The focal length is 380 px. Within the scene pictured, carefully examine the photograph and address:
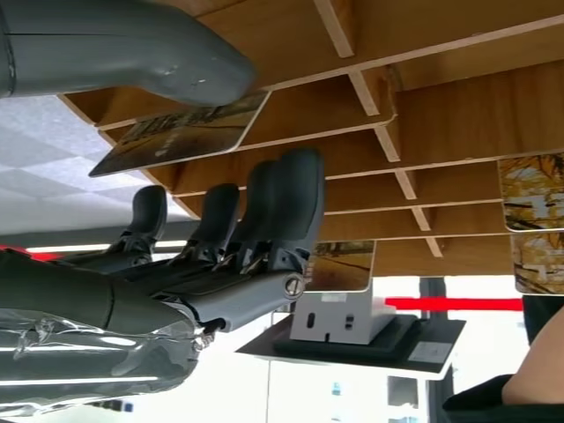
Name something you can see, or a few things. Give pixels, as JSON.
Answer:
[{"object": "card", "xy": [182, 132]}]

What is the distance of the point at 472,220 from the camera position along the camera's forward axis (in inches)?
8.09

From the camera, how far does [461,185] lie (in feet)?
0.617

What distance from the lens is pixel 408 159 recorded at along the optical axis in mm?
174

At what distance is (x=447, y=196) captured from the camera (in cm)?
18.8

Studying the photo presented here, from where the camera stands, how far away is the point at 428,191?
0.191 m
